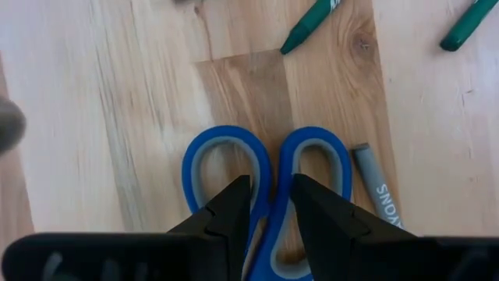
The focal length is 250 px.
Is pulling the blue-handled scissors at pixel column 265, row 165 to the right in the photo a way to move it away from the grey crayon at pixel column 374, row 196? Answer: no
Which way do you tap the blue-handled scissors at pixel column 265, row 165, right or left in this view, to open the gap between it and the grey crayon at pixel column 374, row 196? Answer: left
